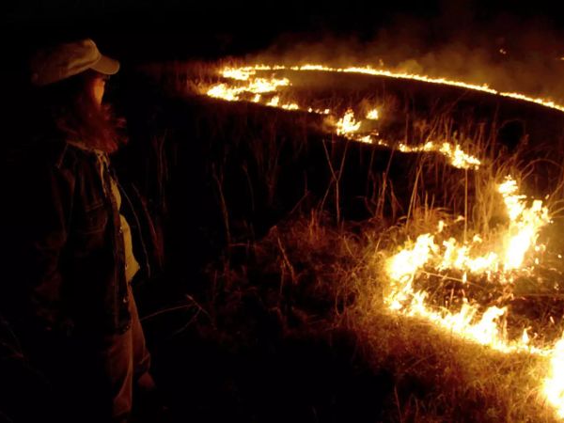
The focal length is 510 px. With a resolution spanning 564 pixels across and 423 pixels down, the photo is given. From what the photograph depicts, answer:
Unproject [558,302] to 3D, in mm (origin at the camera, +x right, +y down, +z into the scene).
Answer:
(2159, 709, 3809)

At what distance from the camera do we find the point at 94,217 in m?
2.35

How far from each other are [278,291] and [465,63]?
9.57 meters

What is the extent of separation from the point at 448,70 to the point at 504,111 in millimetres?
3413

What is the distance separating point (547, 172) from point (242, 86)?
5450 mm

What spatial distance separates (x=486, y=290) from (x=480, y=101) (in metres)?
5.82

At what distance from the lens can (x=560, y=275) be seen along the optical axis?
409 centimetres

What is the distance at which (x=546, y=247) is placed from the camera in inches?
174

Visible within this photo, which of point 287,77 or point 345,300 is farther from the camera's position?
point 287,77

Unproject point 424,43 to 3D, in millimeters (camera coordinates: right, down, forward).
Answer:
(4400, -5187, 15421)

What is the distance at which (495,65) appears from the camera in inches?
436

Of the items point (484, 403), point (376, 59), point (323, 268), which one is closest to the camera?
point (484, 403)

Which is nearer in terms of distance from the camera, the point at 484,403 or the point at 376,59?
the point at 484,403

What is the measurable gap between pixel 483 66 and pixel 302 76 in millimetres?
4246

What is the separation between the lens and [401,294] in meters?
3.84

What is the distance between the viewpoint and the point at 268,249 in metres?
4.49

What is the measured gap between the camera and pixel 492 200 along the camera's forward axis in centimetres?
410

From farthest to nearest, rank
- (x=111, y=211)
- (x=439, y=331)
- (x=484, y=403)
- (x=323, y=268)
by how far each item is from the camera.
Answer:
(x=323, y=268) > (x=439, y=331) > (x=484, y=403) > (x=111, y=211)

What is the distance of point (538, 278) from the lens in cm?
401

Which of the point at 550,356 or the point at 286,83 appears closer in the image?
the point at 550,356

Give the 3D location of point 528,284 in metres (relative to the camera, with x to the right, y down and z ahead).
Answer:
(2.00, 0.59, 3.98)

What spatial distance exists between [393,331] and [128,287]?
179 cm

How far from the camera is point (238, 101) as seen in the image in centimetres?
815
